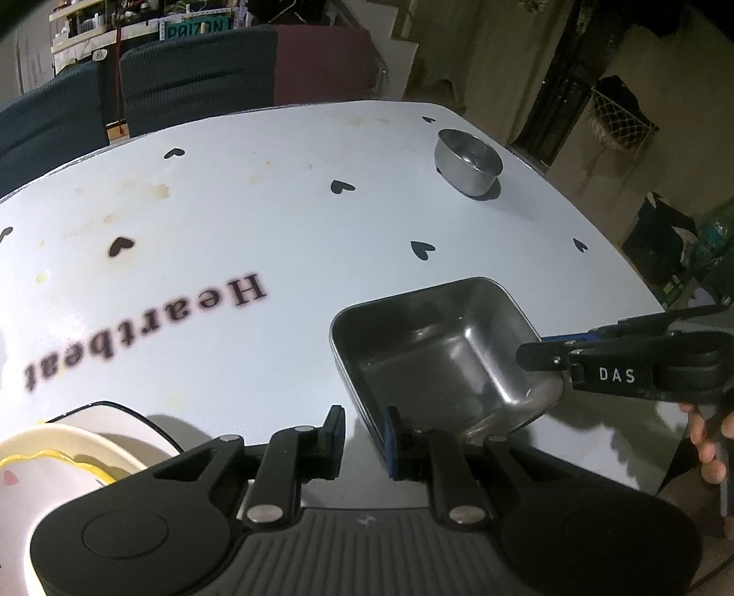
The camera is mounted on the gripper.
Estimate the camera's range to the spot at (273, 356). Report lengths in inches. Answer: Roughly 8.4 inches.
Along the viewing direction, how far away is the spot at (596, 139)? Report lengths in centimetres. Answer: Roughly 146.4 centimetres.
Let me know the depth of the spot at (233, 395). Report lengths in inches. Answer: Roughly 7.6 inches.
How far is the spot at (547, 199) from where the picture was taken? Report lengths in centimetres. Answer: Roughly 42.2 centimetres.
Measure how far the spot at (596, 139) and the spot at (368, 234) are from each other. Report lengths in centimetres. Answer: Roughly 209.8 centimetres.
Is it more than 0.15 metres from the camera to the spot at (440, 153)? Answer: Yes.
